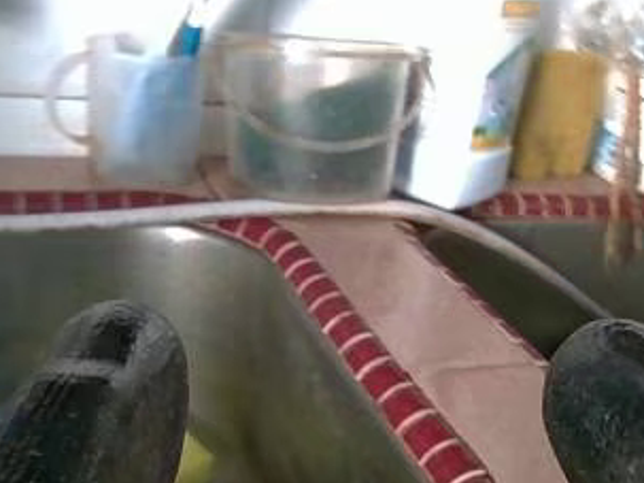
Q: Can you estimate how far pixel (436,267) is from pixel (553,256), in cm? A rough figure will do. Number only.
A: 17
Q: What distance separates pixel (30,162) from the camera, in cm? A rough figure will do. Number only.
A: 52
Q: Which is closer: pixel (553,256), pixel (66,15)?
A: pixel (66,15)
Q: Tell me the distance from the viewpoint to pixel (296,28). Report lengths in cm. A rough figure will do. Number only.
A: 57
